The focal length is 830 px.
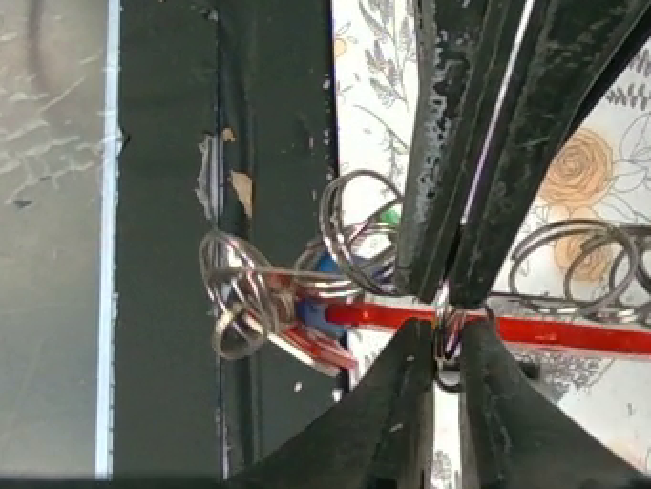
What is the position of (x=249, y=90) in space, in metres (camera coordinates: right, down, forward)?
(-0.038, -0.081, 0.445)

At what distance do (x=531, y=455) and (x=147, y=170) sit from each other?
1.287 ft

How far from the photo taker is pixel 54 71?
0.491 m

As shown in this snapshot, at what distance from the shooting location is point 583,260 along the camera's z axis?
14.24 inches

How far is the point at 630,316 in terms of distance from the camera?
0.341 m

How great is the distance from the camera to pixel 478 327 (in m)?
0.133

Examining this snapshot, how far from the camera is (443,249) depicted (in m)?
0.122

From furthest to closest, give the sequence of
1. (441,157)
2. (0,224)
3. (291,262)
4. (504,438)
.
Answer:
(0,224)
(291,262)
(441,157)
(504,438)

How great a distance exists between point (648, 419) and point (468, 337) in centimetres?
24.9

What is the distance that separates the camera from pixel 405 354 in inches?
4.79

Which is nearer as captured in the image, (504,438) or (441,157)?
(504,438)

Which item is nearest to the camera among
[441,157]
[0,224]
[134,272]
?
[441,157]

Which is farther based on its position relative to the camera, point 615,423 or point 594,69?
point 615,423

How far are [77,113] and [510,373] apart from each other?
0.411 meters

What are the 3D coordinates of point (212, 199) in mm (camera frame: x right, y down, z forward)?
(-56, -23, 436)

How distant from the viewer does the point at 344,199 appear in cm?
41.3

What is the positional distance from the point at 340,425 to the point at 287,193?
0.333 meters

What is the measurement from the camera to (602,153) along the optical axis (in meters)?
0.372

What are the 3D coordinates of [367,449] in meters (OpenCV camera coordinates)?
(0.005, 0.022, 0.087)

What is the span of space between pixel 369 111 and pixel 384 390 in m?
0.324

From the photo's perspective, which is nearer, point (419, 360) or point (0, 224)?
point (419, 360)

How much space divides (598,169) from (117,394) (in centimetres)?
26.1

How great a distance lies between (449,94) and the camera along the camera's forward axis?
10.9cm
